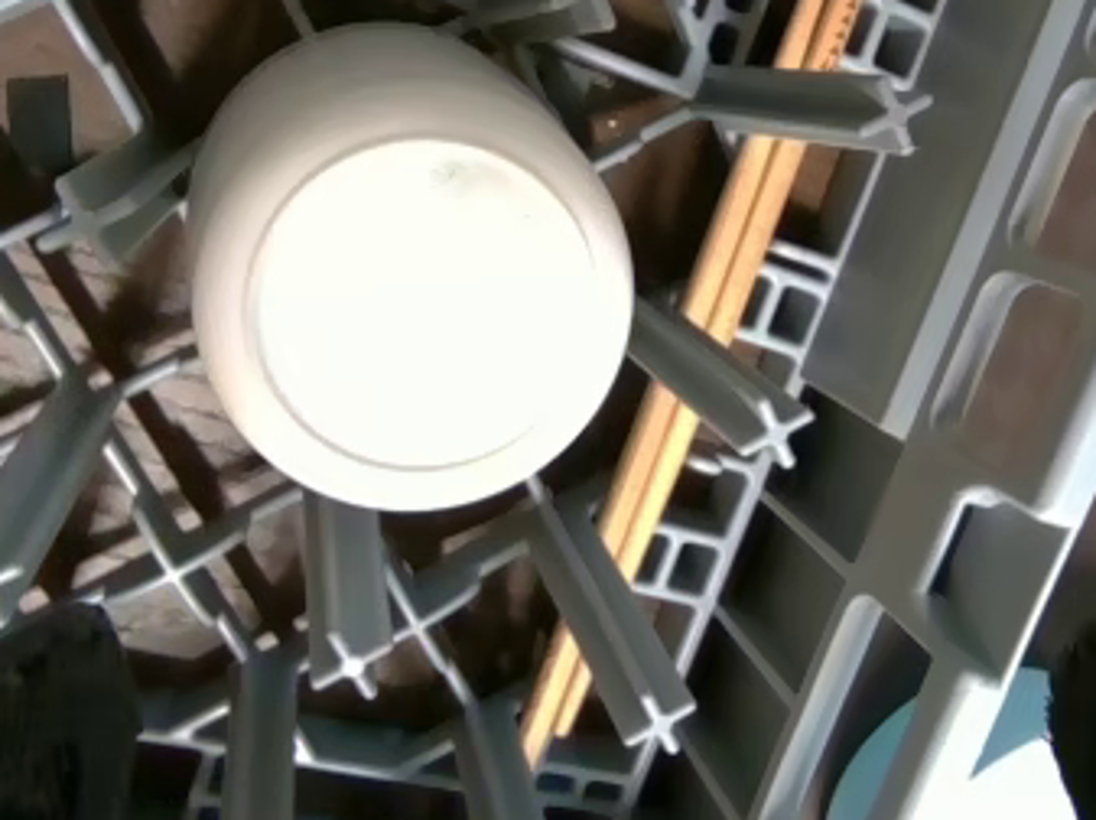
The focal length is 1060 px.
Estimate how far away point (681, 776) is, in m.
0.265
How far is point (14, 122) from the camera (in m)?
0.215
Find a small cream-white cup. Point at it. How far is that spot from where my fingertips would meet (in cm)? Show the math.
Where the fingertips would meet: pixel (583, 666), depth ≈ 9.5 cm
Small cream-white cup: pixel (411, 265), depth ≈ 13.2 cm
Ahead = object depth - fingertip depth = 13.2 - 9.5 = 3.7 cm
Right of the fingertips ≈ -2.2 cm
Down from the fingertips ≈ -3.7 cm
Total distance = sqrt(ahead^2 + right^2 + down^2) = sqrt(3.7^2 + (-2.2)^2 + (-3.7)^2) = 5.7 cm
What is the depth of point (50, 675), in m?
0.084
